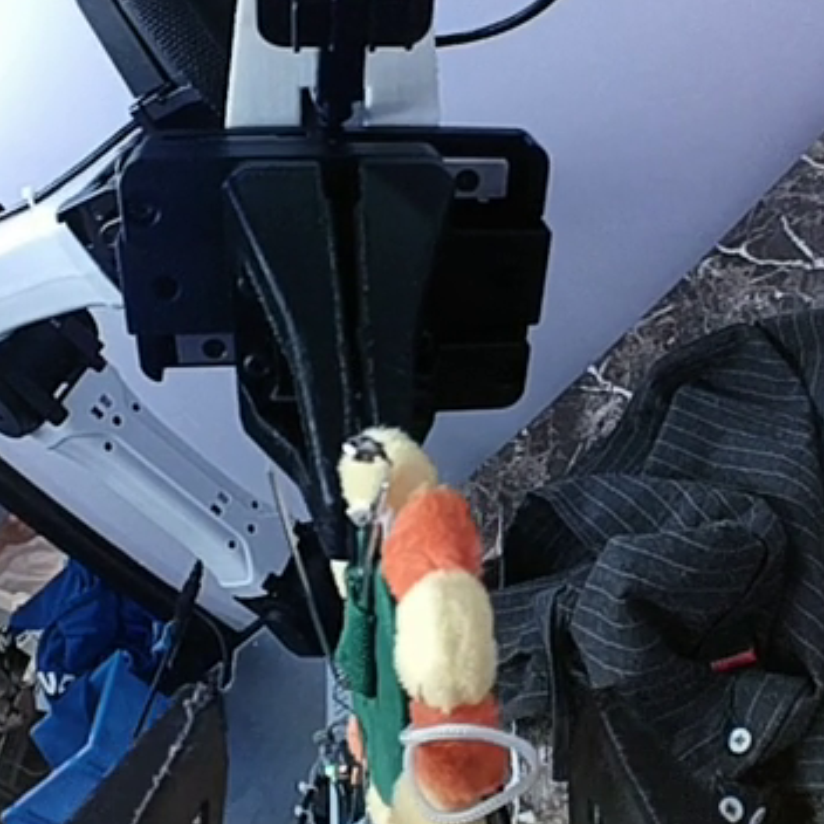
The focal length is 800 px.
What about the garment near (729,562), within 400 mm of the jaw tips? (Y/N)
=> Y
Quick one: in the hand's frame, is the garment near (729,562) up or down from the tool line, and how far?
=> down by 138 mm
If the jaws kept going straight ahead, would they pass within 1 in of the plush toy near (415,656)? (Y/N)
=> Y
